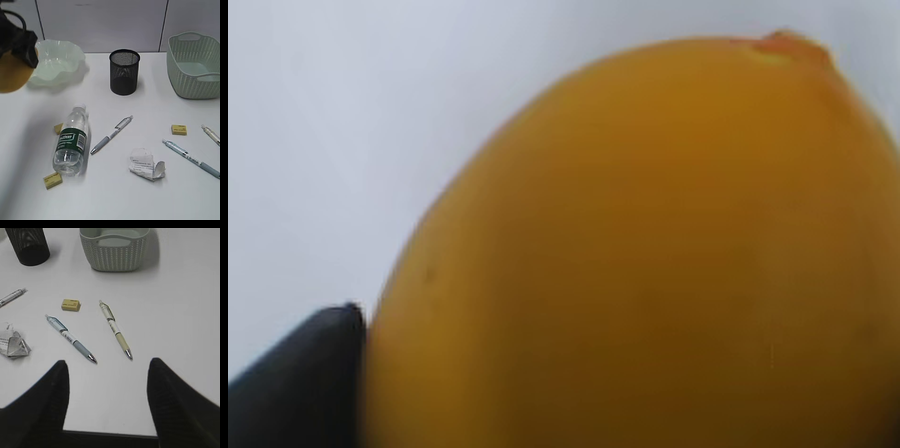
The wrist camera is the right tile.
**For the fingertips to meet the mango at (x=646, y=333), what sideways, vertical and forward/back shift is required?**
Right: 0.2 centimeters, up: 2.4 centimeters, back: 2.7 centimeters

